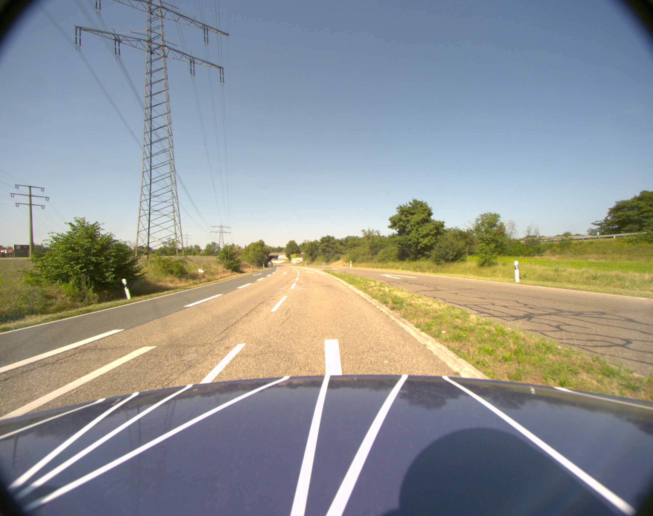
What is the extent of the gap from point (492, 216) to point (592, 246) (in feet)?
113

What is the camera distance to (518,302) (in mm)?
7931

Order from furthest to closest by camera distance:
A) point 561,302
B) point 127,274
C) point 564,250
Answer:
point 564,250, point 127,274, point 561,302

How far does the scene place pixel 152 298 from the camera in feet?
39.0

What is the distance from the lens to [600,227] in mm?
67588

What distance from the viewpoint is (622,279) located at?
1045cm

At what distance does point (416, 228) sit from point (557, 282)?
16676 millimetres

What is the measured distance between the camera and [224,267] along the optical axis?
111 ft

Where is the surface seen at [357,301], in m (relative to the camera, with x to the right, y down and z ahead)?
(1.17, 1.61, 8.95)

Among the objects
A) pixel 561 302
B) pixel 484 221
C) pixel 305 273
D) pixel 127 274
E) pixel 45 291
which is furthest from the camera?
pixel 305 273

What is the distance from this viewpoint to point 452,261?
79.0ft

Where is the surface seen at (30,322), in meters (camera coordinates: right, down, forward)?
(-10.08, 2.10, 7.77)

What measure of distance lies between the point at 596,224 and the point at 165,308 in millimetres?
107771

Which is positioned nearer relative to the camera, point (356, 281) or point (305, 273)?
point (356, 281)

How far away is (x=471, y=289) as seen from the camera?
11.3 m

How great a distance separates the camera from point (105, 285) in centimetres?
1214

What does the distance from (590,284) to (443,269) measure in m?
12.7

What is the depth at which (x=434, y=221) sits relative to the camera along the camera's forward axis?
2891 cm

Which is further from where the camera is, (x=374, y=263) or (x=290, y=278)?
(x=374, y=263)

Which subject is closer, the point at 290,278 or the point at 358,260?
the point at 290,278

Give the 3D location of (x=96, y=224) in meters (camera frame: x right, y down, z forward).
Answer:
(-12.59, -1.95, 12.50)

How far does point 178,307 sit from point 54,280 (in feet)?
24.8

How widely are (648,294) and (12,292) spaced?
24.7 metres
